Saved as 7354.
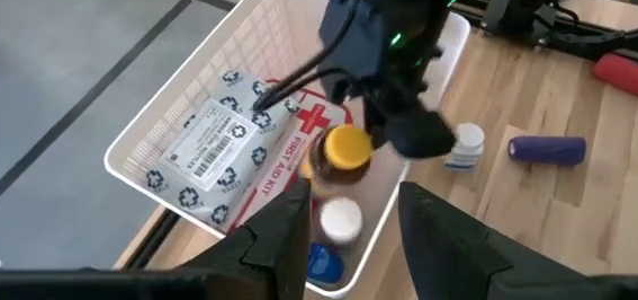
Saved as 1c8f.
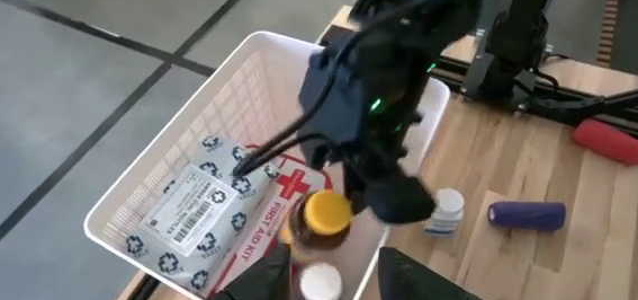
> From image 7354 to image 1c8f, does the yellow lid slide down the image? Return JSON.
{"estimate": "yes"}
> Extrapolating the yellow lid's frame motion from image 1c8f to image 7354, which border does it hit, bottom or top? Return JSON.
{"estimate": "top"}
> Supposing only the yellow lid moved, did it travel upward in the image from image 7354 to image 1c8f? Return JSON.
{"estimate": "no"}
